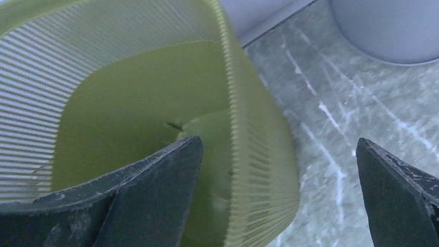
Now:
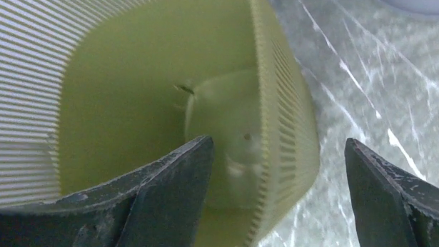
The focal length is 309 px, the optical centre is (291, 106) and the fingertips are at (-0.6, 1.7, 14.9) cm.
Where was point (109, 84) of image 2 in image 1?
[103, 124]
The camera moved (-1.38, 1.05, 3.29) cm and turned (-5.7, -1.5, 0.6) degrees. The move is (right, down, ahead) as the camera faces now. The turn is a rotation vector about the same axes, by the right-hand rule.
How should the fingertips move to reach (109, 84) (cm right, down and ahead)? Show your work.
In image 1: (103, 124)
Lens distortion: small
With the camera's turn undone = (103, 124) rotated by (5.7, 1.5, -0.6) degrees = (114, 95)
Parallax in y = 95 - 84 = 11 px
Pixels from centre = 95 - 106 = -11 px
Depth = (focal length × move down - pixels from centre × move ahead) / parallax = (309 × 1.05 - (-11) × 3.29) / 11 = (324.45 - (-36.19)) / 11 = 360.64 / 11 = 32.8 cm
Right of the camera ≈ -19.5 cm
Down from the camera ≈ -2.4 cm
From the fingertips = (right, down, depth) - fingertips = (-19.5, -2.4, 32.8) - (-0.6, 1.7, 14.9) = (-18.9, -4.1, 17.9) cm
Would the fingertips close on that exact spot? no
